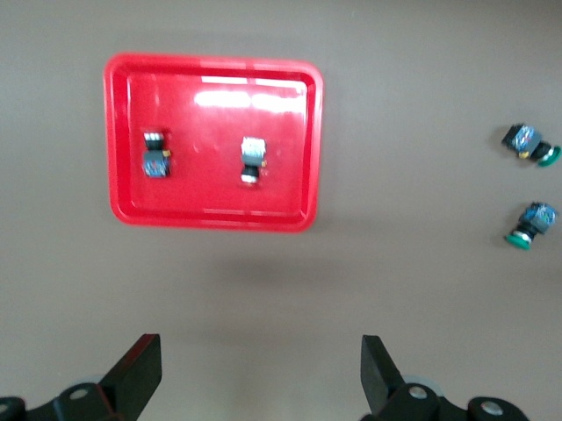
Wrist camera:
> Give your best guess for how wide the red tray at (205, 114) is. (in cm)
33 cm
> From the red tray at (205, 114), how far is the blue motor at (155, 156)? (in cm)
10 cm
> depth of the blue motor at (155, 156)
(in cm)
53 cm
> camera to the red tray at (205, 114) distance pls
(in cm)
54 cm
